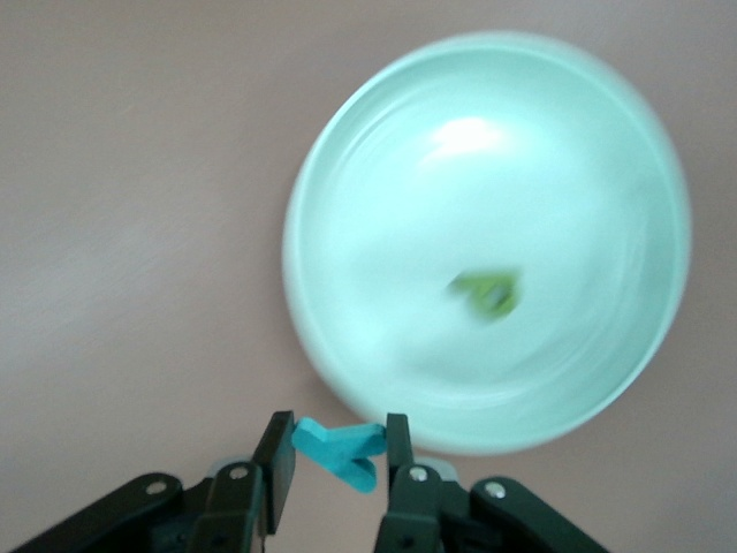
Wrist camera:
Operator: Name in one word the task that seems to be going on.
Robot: Sorting
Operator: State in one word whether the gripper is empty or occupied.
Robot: Occupied
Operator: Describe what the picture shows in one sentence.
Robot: A black two-fingered gripper holds a small blue piece shaped like a Y or X beside a round, pale turquoise dish with a small green object in it, on a plain greyish-brown surface.
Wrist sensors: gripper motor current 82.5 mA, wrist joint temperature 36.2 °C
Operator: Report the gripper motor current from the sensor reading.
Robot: The gripper motor current is 82.5 mA.
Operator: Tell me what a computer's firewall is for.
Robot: Blocking unwanted network traffic
Operator: Tell me the distance from the viewpoint to the green plate near <381, 173>. Answer in a sentence.
Robot: The green plate near <381, 173> sits about 22.3 cm away.
